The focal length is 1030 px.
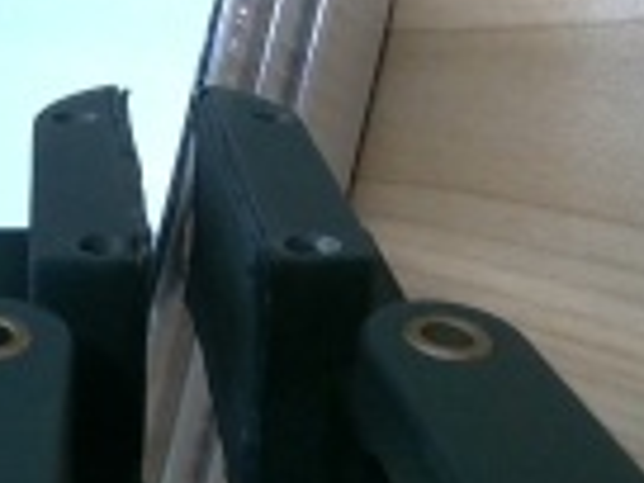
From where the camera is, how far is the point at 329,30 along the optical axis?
0.375 feet

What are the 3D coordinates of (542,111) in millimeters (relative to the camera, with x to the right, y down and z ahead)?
(23, -15, 121)

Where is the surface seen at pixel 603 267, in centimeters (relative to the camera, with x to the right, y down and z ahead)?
(2.7, 0.2, 11.4)

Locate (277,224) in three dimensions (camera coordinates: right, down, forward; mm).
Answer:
(-3, -1, 74)

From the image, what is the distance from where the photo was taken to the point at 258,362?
7.4cm

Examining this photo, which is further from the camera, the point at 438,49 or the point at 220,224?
the point at 438,49

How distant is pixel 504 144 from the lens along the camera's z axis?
4.88 inches

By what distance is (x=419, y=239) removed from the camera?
130 millimetres

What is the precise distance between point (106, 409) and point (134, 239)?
0.012 metres

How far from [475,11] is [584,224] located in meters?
0.030

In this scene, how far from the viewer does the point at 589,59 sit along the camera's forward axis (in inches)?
4.65

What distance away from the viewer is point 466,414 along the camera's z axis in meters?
0.065

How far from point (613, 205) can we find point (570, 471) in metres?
0.057

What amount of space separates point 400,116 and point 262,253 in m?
0.065

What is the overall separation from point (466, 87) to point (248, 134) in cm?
4.9

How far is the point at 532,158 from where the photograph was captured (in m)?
0.121

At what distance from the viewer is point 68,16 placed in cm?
18.1

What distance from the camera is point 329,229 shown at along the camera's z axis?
7.5 centimetres
